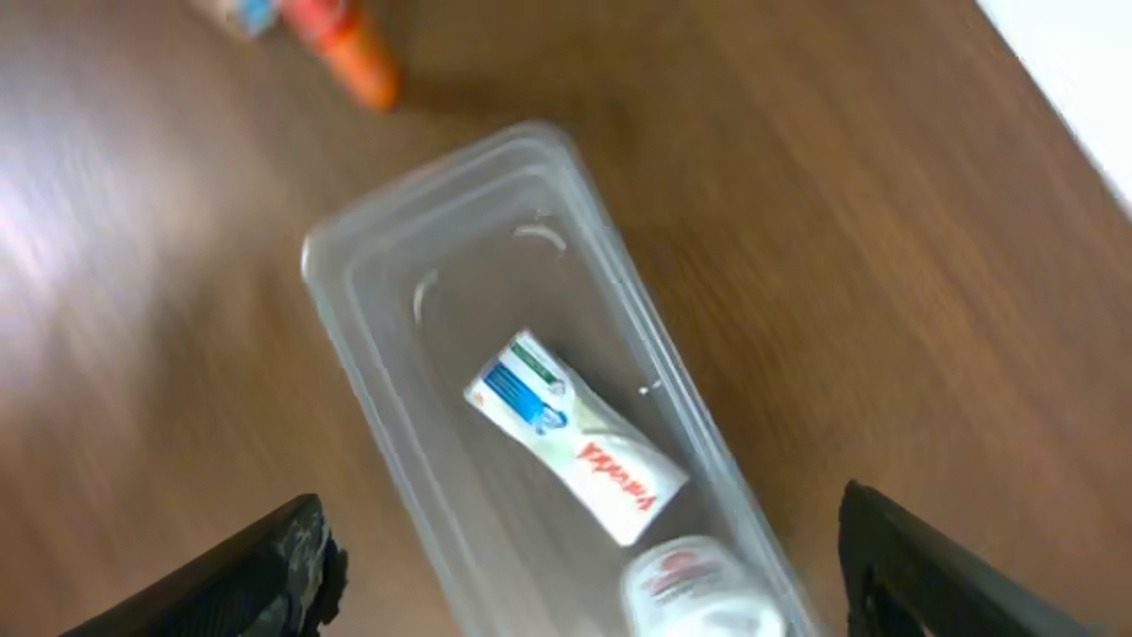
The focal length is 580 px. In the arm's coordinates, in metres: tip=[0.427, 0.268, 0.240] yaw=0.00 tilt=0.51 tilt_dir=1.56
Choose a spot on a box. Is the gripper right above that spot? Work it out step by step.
Box: at (575, 434)
Spot straight below the gripper: (560, 415)
Error right in the picture ≈ 0.008 m
Error up in the picture ≈ -0.010 m
Picture right, in the arm's axes = (cos(yaw), sin(yaw)) = (cos(0.00), sin(0.00)) = (1.000, 0.000)
Picture up, in the arm's axes = (-sin(yaw), cos(yaw)) = (0.000, 1.000)
Move = error right * picture right + error up * picture up = 0.008 * (1.000, 0.000) + (-0.010) * (0.000, 1.000) = (0.008, -0.010) m
New position = tip + move = (0.427, 0.268) + (0.008, -0.010) = (0.435, 0.258) m
Length of the move = sqrt(0.008^2 + (-0.010)^2) = 0.013 m
Lined up (within 0.02 m)? 0.013 < 0.02, so yes
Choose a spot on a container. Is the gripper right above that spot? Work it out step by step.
Container: at (336, 266)
Spot straight below the gripper: (560, 415)
Error right in the picture ≈ -0.137 m
Error up in the picture ≈ 0.086 m
Picture right, in the arm's axes = (cos(yaw), sin(yaw)) = (cos(0.00), sin(0.00)) = (1.000, 0.000)
Picture up, in the arm's axes = (-sin(yaw), cos(yaw)) = (0.000, 1.000)
Move = error right * picture right + error up * picture up = -0.137 * (1.000, 0.000) + 0.086 * (0.000, 1.000) = (-0.137, 0.086) m
New position = tip + move = (0.427, 0.268) + (-0.137, 0.086) = (0.290, 0.354) m
Length of the move = sqrt((-0.137)^2 + 0.086^2) = 0.162 m
Lined up (within 0.02 m)? 0.162 >= 0.02, so no
